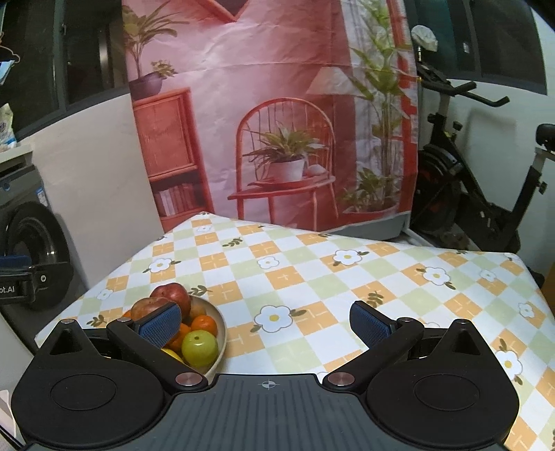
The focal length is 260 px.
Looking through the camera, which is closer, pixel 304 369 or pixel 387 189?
pixel 304 369

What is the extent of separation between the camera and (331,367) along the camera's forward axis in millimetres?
281

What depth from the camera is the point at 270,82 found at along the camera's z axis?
2.627 feet

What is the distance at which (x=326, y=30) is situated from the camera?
0.74m

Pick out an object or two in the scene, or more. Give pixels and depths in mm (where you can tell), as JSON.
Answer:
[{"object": "washing machine", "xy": [31, 250]}, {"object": "desk", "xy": [312, 278], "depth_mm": 442}, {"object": "pink backdrop", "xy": [271, 104], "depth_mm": 842}, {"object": "exercise bike", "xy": [479, 194], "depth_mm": 795}]

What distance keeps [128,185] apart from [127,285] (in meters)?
0.80

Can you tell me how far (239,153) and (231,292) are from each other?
2.037ft

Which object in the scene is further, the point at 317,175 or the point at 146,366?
the point at 317,175

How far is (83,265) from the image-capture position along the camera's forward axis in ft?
3.89

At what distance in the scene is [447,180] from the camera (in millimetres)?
1003

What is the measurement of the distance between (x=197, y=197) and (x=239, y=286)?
1.885ft

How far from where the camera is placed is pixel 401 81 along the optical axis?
89.8 centimetres

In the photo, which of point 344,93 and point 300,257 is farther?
point 344,93

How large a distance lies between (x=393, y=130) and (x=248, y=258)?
3.160ft

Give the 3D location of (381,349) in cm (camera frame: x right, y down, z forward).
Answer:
(3.5, 3.2, 6.7)

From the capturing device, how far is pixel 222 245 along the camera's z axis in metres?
0.57

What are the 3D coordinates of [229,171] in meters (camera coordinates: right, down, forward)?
(-0.134, -0.260, 0.918)

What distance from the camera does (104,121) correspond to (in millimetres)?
926
